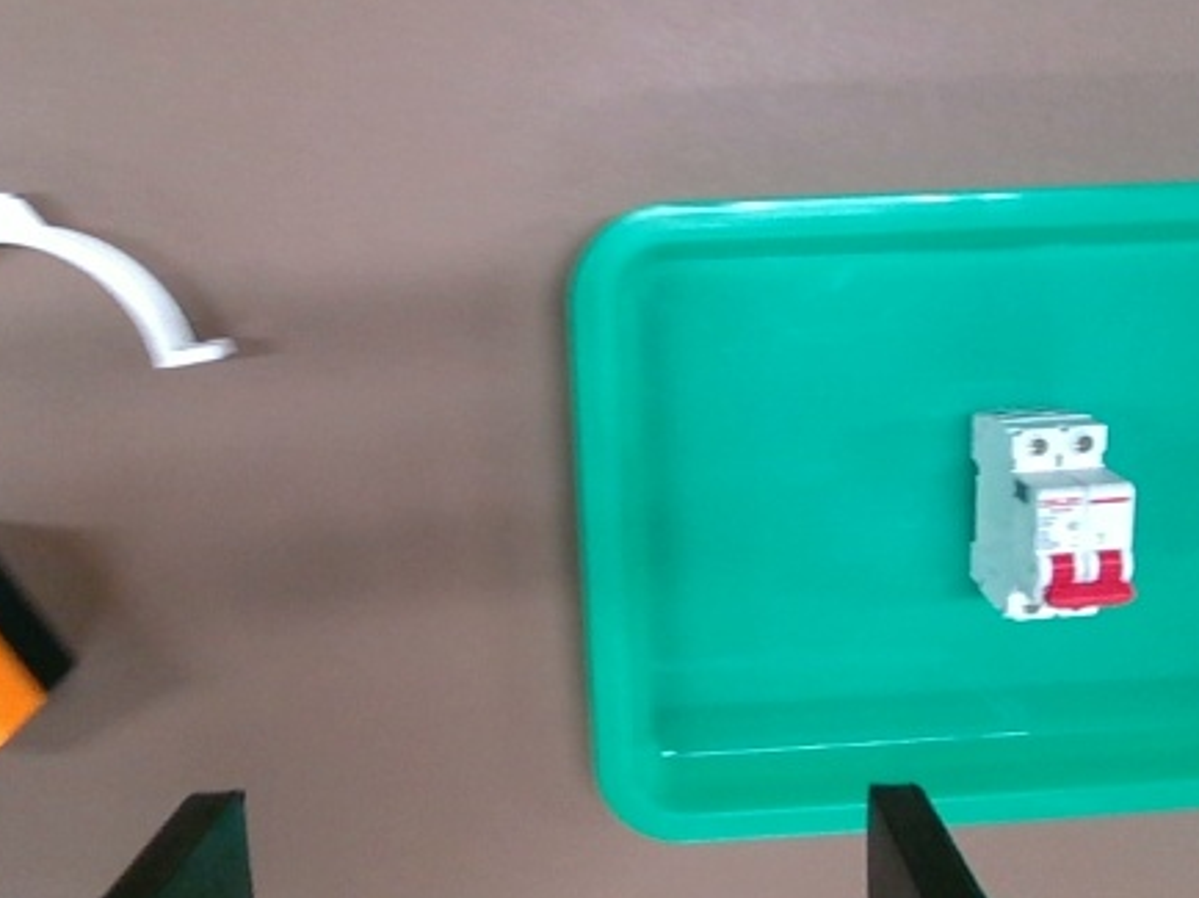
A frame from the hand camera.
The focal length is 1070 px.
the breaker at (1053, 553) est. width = 2.4 inches
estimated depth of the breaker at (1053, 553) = 15.0 inches
